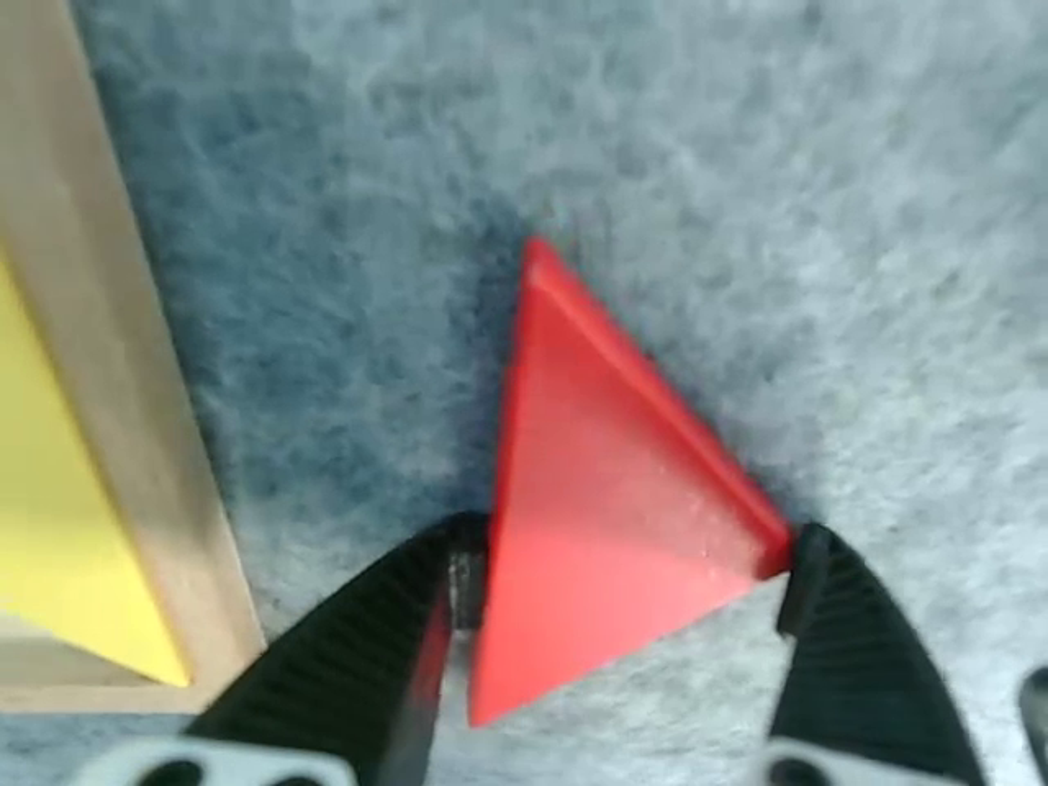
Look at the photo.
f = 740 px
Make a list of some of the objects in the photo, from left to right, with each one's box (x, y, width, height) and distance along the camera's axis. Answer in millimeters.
1. yellow triangular block: [0, 252, 190, 434]; 103 mm
2. wooden tray: [0, 0, 264, 712]; 75 mm

